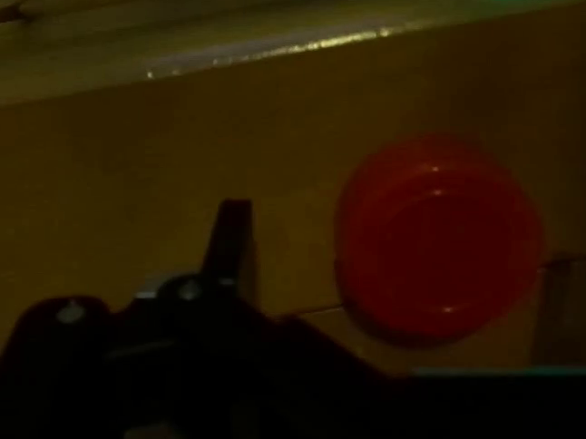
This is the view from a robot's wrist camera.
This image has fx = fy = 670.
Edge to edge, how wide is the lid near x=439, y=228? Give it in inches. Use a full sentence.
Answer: To fit around the lid near x=439, y=228, the fingers should spread 2.2 inches.
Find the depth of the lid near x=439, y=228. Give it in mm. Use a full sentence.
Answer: The distance between the lens and the lid near x=439, y=228 is 176 millimetres.
